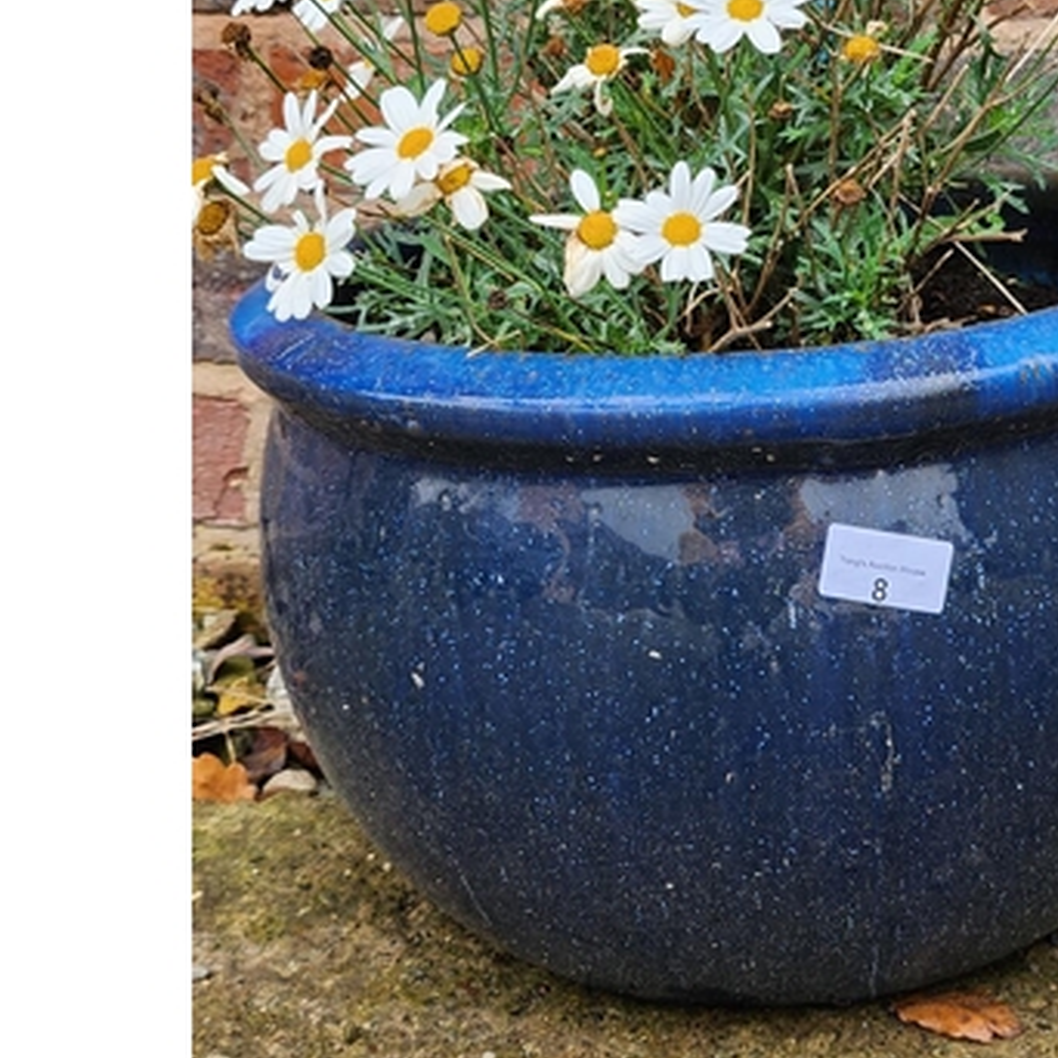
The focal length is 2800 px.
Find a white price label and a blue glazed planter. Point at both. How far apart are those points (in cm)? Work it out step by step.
White price label: pixel (886, 567), depth ≈ 84.6 cm
Blue glazed planter: pixel (706, 629), depth ≈ 84.6 cm
Difference in the image plane ≈ 5.7 cm
Depth difference = 84.6 − 84.6 = 0.0 cm
Straight-line distance = √(difference in the image plane² + depth difference²) = √(5.7² + 0.0²) = 5.7 cm
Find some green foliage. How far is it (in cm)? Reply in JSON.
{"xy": [663, 94], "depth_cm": 91.2}
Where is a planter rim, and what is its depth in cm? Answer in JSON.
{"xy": [781, 385], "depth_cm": 82.8}
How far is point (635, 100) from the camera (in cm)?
91.2
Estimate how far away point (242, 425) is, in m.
1.259
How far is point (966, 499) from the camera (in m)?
0.854
